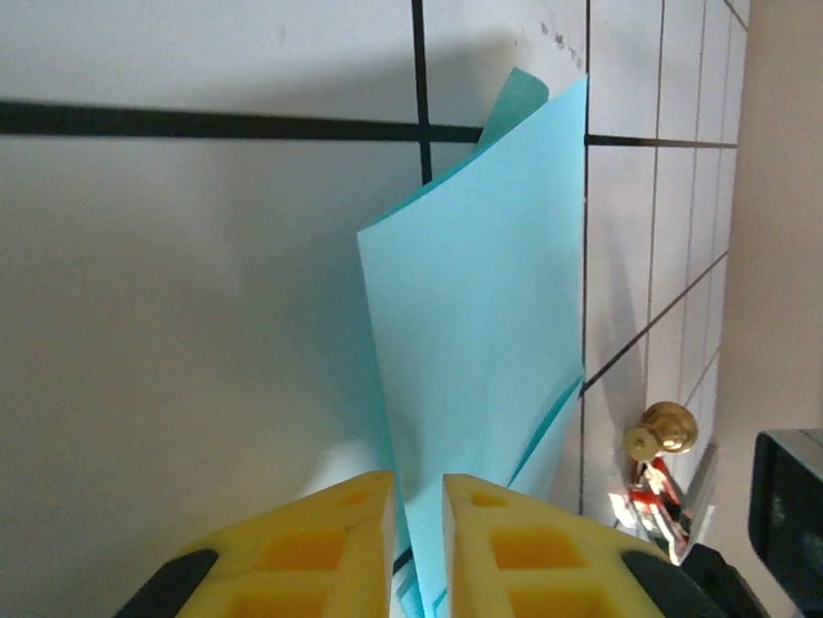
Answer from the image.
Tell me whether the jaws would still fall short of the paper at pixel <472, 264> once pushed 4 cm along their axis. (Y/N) Y
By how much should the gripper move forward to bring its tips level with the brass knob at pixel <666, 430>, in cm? It's 15.1 cm.
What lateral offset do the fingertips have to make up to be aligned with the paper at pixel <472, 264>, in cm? For the paper at pixel <472, 264>: 1.4 cm to the right.
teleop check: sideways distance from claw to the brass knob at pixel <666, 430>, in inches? Should be 5.5 in to the right.
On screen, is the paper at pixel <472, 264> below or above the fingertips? The paper at pixel <472, 264> appears above the fingertips in the photo.
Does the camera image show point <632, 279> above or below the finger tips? Point <632, 279> appears above the finger tips in the camera image.
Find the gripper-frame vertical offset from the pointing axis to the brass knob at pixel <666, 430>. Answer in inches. The up/down offset of the brass knob at pixel <666, 430> from the tool axis, in the tool frame, is 4.3 in down.
